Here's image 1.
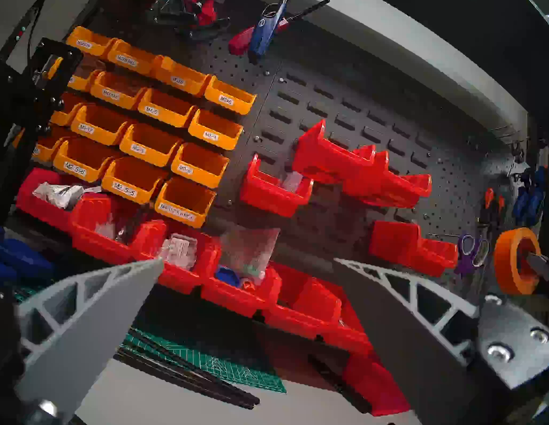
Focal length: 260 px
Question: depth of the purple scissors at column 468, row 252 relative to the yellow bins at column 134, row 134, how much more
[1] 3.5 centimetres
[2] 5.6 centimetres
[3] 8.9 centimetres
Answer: 3

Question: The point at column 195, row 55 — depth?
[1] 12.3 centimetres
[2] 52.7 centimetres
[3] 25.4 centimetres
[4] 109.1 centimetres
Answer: 2

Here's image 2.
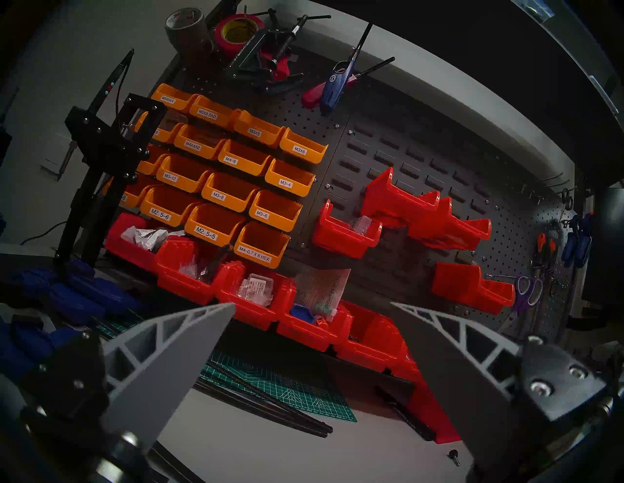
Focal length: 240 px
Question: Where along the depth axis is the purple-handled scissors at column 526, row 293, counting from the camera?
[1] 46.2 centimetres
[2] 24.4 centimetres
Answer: 1

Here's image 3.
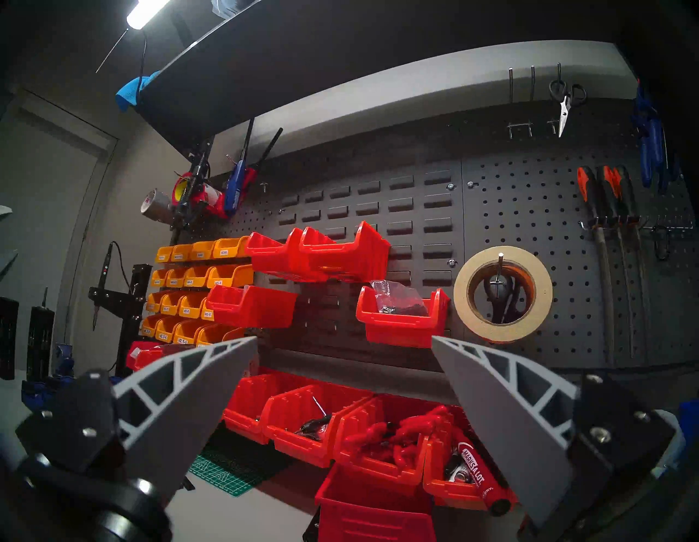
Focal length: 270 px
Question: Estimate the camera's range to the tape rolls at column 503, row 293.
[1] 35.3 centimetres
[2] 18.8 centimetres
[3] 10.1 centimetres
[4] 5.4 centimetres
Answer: 1

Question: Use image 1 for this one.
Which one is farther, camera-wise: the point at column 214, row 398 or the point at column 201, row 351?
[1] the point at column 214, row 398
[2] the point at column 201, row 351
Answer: 2

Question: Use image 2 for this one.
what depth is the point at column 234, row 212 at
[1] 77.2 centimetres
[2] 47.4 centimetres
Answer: 2

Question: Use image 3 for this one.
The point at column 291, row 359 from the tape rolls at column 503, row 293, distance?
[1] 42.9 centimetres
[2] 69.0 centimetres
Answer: 1

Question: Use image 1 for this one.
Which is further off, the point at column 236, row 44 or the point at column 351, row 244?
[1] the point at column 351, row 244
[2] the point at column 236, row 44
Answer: 1

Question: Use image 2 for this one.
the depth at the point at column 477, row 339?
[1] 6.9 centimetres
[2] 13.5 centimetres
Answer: 1

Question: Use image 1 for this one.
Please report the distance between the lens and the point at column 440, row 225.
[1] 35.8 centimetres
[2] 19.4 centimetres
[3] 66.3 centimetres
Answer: 3

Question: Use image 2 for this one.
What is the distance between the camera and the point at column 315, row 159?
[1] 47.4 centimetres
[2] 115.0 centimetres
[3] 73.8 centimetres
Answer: 1

